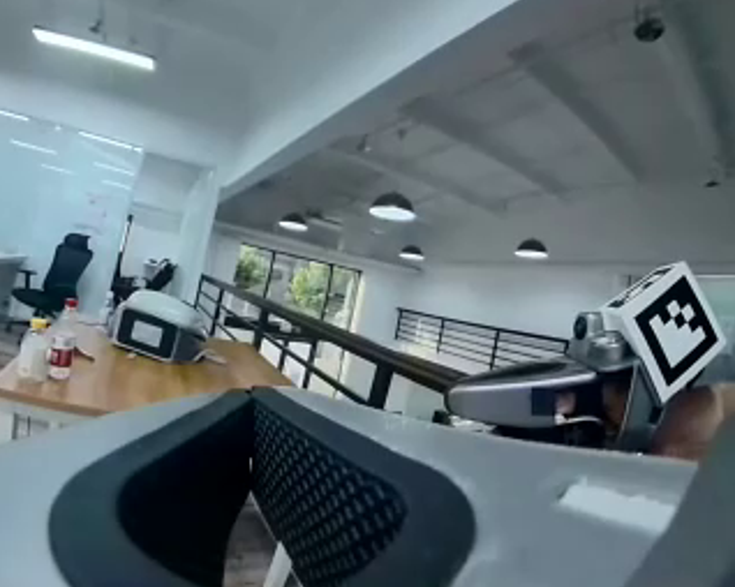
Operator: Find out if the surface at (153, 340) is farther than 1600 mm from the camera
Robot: no
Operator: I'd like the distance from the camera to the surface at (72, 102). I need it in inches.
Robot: 107.0 in.
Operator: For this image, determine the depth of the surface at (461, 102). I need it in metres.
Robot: It's about 4.204 m away.
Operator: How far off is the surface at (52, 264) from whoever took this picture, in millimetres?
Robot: Roughly 2681 mm.
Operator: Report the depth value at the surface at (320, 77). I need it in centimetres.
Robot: About 209.1 cm from the camera.
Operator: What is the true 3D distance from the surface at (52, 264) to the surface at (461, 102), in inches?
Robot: Close to 208.8 in.
